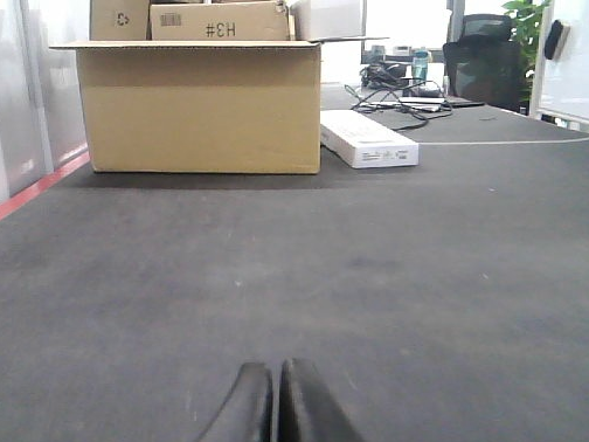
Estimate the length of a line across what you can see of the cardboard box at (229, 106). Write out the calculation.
Physical size ≈ 44.2 cm
Edges: (83, 106), (319, 106)
Size in pixels = 319 - 83 = 236 px
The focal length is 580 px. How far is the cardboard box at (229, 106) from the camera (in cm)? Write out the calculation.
Depth = focal length × physical size / size in pixels = 580 × 44.2 / 236 = 108.6 cm
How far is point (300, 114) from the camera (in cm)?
108.9
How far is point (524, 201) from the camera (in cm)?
94.0
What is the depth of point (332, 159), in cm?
126.9
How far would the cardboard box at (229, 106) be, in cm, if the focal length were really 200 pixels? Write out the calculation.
Depth = focal length × physical size / size in pixels = 200 × 44.2 / 236 = 37.5 cm
